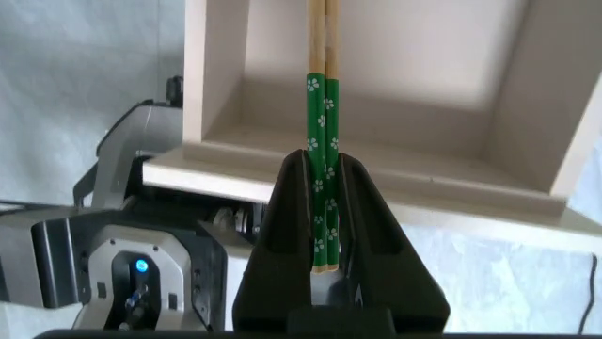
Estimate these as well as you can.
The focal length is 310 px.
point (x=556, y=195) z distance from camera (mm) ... 271
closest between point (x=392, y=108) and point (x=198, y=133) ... point (x=198, y=133)
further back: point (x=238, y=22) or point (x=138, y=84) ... point (x=138, y=84)
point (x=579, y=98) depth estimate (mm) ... 254
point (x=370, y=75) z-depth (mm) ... 398
